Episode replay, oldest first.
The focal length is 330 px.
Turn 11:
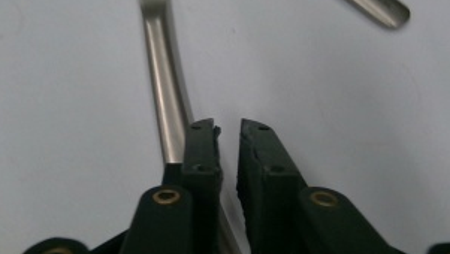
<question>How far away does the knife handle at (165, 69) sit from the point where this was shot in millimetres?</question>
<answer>131 mm</answer>
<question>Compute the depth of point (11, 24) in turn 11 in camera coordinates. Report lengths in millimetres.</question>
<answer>137 mm</answer>
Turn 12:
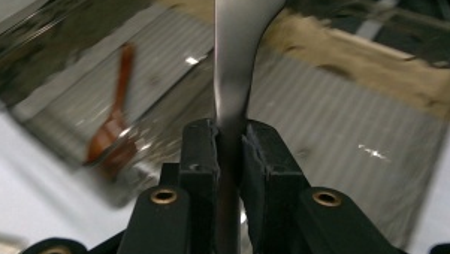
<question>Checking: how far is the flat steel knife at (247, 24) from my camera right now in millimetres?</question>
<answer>92 mm</answer>
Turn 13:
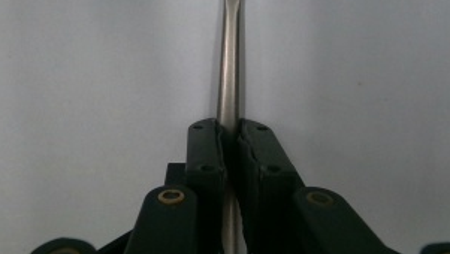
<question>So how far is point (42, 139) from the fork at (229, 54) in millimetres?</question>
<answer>86 mm</answer>
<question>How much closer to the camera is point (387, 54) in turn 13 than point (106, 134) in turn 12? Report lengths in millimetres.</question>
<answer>148 mm</answer>
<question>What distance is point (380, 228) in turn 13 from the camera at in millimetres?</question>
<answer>148 mm</answer>
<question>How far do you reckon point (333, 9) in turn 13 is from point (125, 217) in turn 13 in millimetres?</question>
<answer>120 mm</answer>
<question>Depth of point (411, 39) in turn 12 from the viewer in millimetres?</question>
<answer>307 mm</answer>
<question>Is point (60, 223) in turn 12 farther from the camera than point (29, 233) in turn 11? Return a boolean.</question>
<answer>True</answer>
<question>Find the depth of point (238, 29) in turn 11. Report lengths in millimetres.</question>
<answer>135 mm</answer>
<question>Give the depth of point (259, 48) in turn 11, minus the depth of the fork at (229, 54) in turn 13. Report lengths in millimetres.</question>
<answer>22 mm</answer>
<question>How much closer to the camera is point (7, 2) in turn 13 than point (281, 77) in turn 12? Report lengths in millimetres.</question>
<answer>232 mm</answer>
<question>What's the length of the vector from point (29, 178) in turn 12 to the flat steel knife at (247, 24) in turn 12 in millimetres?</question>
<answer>271 mm</answer>
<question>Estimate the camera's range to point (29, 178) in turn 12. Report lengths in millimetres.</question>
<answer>278 mm</answer>
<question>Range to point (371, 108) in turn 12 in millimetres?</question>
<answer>326 mm</answer>
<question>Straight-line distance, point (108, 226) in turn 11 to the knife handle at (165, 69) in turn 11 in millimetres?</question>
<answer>65 mm</answer>
